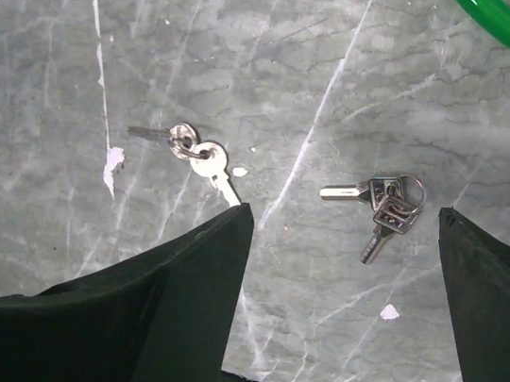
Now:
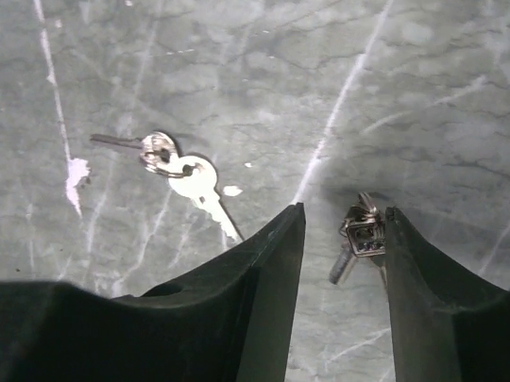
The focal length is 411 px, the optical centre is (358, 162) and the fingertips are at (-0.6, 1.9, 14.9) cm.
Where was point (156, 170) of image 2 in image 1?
[179, 154]
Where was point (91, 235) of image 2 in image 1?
[120, 214]
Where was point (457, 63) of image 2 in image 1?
[414, 65]
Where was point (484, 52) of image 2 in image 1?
[433, 56]
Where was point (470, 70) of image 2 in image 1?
[423, 70]
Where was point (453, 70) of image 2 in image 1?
[411, 70]
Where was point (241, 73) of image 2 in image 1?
[250, 75]
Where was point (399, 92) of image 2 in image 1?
[371, 88]
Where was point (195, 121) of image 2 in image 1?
[213, 114]
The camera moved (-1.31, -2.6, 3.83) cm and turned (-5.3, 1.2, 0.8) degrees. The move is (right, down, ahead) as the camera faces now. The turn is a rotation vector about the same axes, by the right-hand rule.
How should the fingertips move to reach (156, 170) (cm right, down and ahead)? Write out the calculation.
In image 1: (179, 154)
Lens distortion: small
Without the rotation = (179, 154) rotated by (5.3, -1.2, -0.8) degrees = (167, 118)
Parallax in y = 118 - 170 = -52 px
Pixels from centre = 118 - 162 = -44 px
Depth = (focal length × move down - pixels from centre × move ahead) / parallax = (411 × (-2.6) - (-44) × 3.83) / (-52) = (-1068.6 - (-168.52)) / (-52) = -900.08 / (-52) = 17.3 cm
Right of the camera = (x - centre x) × depth / focal length = (156 - 358) × 17.3 / 411 = -8.5 cm
Down from the camera = (y - centre y) × depth / focal length = (170 - 162) × 17.3 / 411 = 0.3 cm
Offset = (right, down, depth) - fingertips = (-8.5, 0.3, 17.3) - (-0.6, 1.9, 14.9) = (-7.9, -1.6, 2.4) cm
Between the fingers? no
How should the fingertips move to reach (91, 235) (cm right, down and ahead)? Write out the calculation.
In image 1: (120, 214)
Lens distortion: small
Without the rotation = (120, 214) rotated by (5.3, -1.2, -0.8) degrees = (111, 179)
Parallax in y = 179 - 235 = -56 px
Pixels from centre = 179 - 162 = 17 px
Depth = (focal length × move down - pixels from centre × move ahead) / parallax = (411 × (-2.6) - 17 × 3.83) / (-56) = (-1068.6 - 65.11) / (-56) = -1133.71 / (-56) = 20.2 cm
Right of the camera ≈ -13.3 cm
Down from the camera ≈ 3.7 cm
Offset = (right, down, depth) - fingertips = (-13.3, 3.7, 20.2) - (-0.6, 1.9, 14.9) = (-12.7, 1.8, 5.3) cm
Between the fingers? no
